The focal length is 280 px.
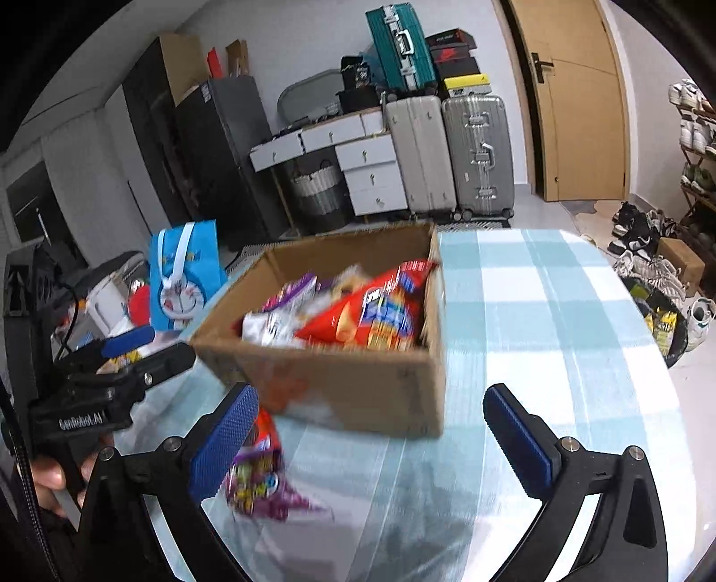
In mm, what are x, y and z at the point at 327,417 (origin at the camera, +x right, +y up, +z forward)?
(-39, -95, 231)

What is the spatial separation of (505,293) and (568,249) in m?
0.18

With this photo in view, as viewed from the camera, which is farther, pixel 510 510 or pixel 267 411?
pixel 267 411

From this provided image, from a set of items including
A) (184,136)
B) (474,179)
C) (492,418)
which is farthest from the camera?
(184,136)

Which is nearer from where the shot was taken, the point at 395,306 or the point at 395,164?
the point at 395,306

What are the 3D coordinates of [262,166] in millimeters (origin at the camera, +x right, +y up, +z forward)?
(-937, 1229, 2001)

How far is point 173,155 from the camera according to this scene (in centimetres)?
222.0

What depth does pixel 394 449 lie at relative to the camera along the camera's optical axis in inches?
8.60

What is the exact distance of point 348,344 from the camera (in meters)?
0.17

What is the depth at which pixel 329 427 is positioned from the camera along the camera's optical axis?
0.818 ft

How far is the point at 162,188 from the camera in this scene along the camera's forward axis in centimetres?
252.1

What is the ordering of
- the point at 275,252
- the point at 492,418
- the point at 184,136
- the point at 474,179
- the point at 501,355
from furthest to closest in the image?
the point at 184,136, the point at 474,179, the point at 275,252, the point at 501,355, the point at 492,418

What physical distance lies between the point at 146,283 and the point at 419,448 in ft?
3.38

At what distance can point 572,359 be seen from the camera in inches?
9.12

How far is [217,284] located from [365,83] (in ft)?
6.27

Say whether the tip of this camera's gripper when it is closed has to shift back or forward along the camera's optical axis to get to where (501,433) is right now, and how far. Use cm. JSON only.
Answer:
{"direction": "back", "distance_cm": 3.8}

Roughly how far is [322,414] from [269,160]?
2.33m

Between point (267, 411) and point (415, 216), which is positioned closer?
point (267, 411)

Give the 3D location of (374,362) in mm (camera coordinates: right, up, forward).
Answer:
(2, -30, 156)

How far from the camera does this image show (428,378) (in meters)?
0.16

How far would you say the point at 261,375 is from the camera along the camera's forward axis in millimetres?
208

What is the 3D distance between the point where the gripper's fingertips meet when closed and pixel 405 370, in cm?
3.2

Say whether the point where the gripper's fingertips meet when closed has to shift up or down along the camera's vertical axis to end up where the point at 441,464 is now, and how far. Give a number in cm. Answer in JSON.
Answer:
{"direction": "down", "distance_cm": 9.0}

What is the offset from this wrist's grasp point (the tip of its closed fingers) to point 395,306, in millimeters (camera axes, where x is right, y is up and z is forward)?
(15, 39, 51)

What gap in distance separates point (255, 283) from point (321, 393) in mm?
186

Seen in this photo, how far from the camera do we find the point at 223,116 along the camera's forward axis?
1768 millimetres

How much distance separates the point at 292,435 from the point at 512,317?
28.0 centimetres
